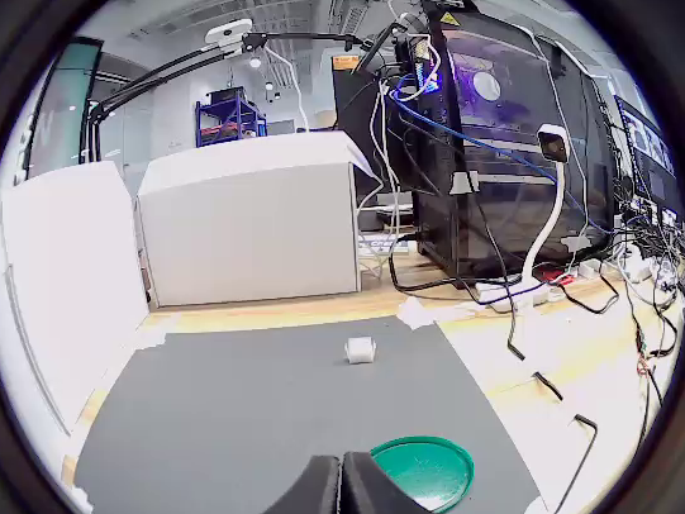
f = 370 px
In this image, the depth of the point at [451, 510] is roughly 0.154 metres.
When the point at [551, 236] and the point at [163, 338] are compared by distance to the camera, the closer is the point at [163, 338].
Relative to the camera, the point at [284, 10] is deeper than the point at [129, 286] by 2.815 metres.
